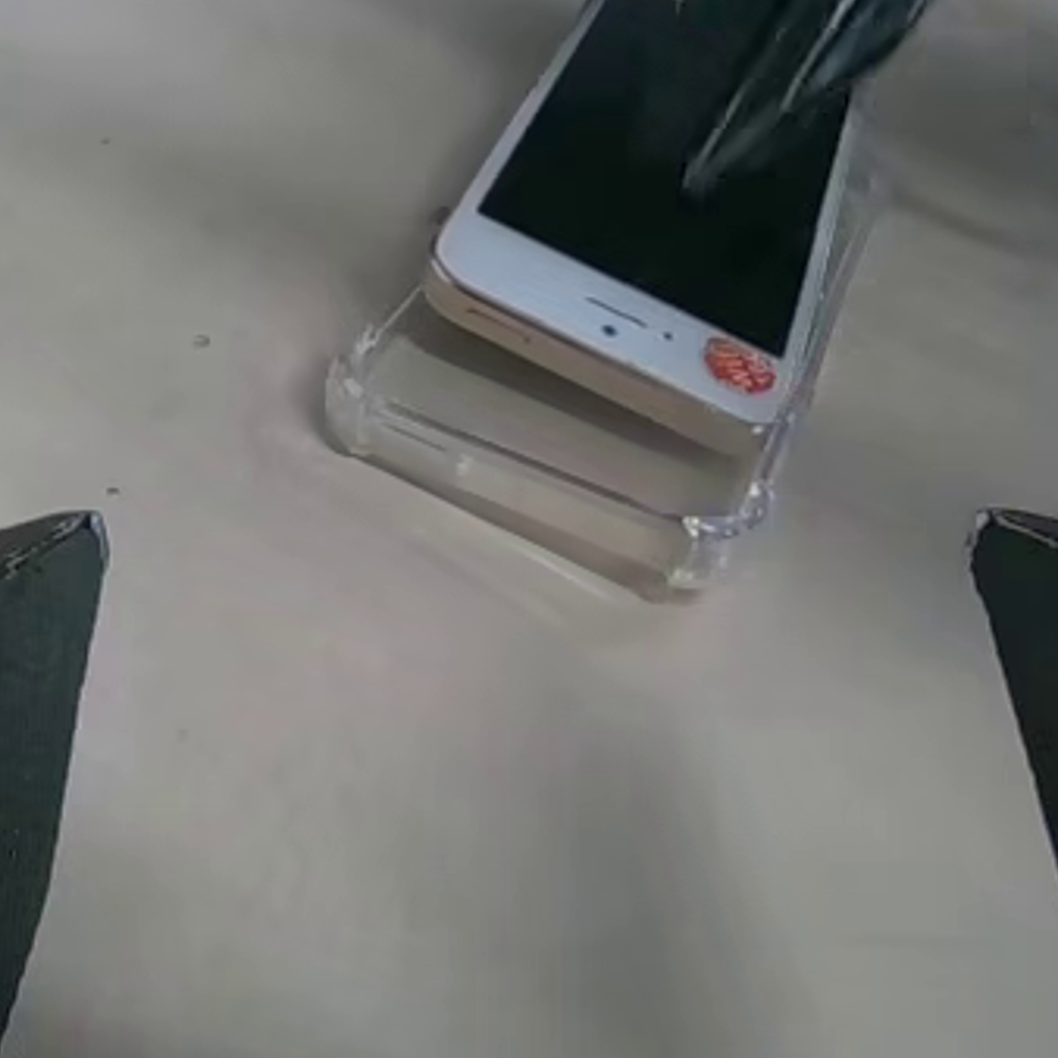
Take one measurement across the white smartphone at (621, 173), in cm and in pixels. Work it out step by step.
Real size ≈ 5.3 cm
Endpoints: (514, 118), (820, 276)
Size in pixels = √((820 - 514)² + (276 - 118)²) = 344 px
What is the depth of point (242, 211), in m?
0.18
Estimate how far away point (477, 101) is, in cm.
21.8
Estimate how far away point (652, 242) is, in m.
0.18
